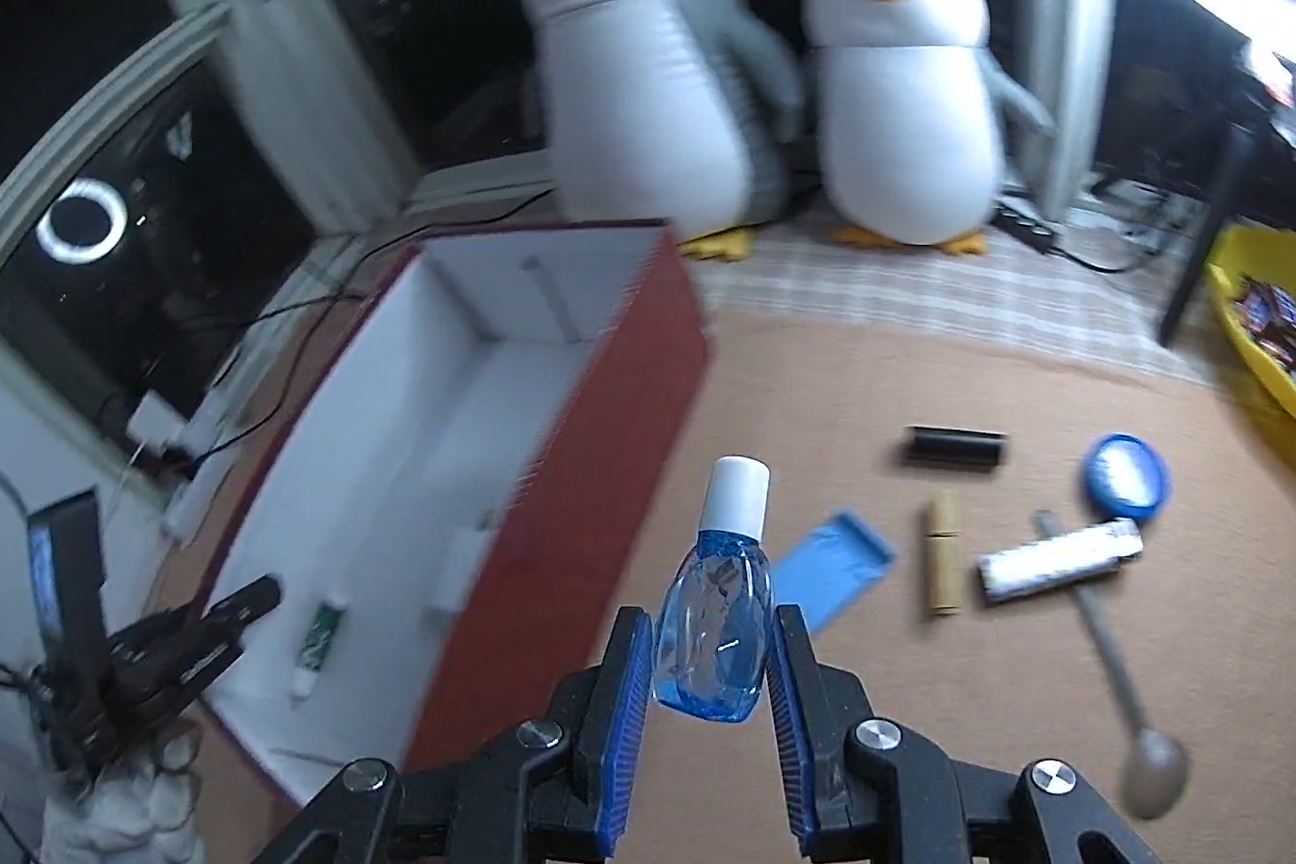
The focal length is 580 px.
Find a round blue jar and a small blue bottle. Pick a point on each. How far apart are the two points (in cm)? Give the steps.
Round blue jar: pixel (1126, 475), depth ≈ 24.2 cm
Small blue bottle: pixel (714, 649), depth ≈ 11.6 cm
Offset in the image plane ≈ 21.6 cm
Depth offset = 24.2 - 11.6 = 12.6 cm
Distance = √(offset in the image plane² + depth offset²) = √(21.6² + 12.6²) = 25.0 cm
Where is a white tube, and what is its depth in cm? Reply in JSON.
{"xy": [1058, 562], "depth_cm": 23.0}
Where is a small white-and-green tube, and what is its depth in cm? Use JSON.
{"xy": [321, 640], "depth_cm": 28.9}
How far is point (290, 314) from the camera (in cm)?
52.3
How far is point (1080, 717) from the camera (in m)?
0.204
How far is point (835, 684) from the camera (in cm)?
9.2
